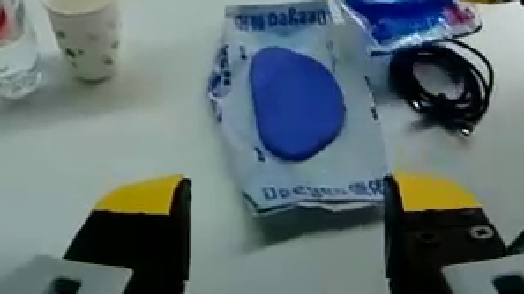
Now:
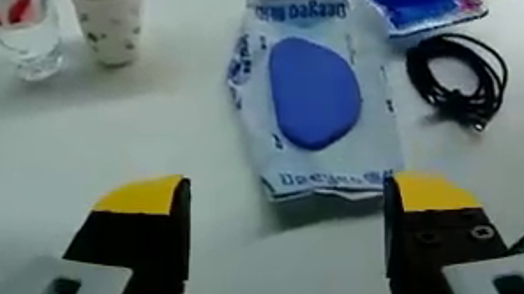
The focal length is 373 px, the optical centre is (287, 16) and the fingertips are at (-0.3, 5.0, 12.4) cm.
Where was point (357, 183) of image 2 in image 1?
[342, 194]
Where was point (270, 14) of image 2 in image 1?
[249, 23]
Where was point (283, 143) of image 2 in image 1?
[265, 156]
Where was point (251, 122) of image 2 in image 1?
[232, 135]
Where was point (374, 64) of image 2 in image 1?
[358, 72]
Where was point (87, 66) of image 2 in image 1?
[66, 82]
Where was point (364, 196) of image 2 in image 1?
[348, 207]
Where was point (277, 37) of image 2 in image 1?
[257, 47]
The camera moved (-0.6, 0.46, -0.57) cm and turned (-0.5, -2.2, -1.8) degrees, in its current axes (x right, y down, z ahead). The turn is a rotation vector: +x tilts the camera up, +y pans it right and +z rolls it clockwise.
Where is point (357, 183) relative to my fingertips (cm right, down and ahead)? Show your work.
In image 1: (342, 194)
Lens distortion: too large to triangulate
Depth: about 22.8 cm
Right of the camera: about 4.7 cm
Down from the camera: about 11.2 cm
Offset = (right, down, depth) - fingertips = (4.7, 11.2, 22.8) - (-0.3, 5.0, 12.4) = (5.0, 6.2, 10.4) cm
Between the fingers? no
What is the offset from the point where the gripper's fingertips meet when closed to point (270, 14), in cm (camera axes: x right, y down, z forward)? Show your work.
In image 1: (249, 23)
Lens distortion: small
Without the rotation = (249, 23) rotated by (0.5, 2.2, 1.8) degrees = (263, 19)
Disparity in x = 263 - 270 = -7 px, too small to triangulate
Depth: about 35.9 cm
Right of the camera = (x - centre x) * depth / focal length = (270 - 287) * 35.9 / 373 = -1.6 cm
Down from the camera = (y - centre y) * depth / focal length = (14 - 16) * 35.9 / 373 = -0.2 cm
Offset = (right, down, depth) - fingertips = (-1.6, -0.2, 35.9) - (-0.3, 5.0, 12.4) = (-1.3, -5.2, 23.5) cm
Between the fingers? no
